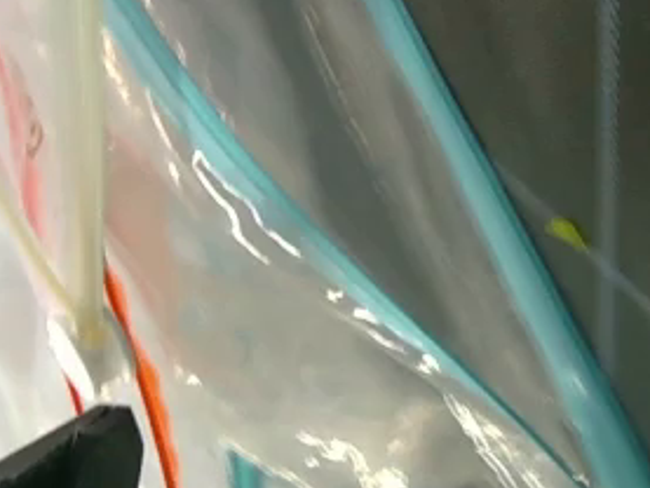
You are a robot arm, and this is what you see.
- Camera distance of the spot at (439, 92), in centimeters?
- Roughly 15.8 centimeters.
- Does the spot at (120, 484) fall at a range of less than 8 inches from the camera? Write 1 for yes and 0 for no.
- 1
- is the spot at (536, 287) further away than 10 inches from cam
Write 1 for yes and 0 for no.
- 0
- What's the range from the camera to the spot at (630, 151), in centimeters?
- The depth is 11.3 centimeters.
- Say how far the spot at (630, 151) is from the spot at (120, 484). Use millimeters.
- The distance is about 84 millimeters.
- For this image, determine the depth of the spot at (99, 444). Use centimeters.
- 12.8 centimeters from the camera.
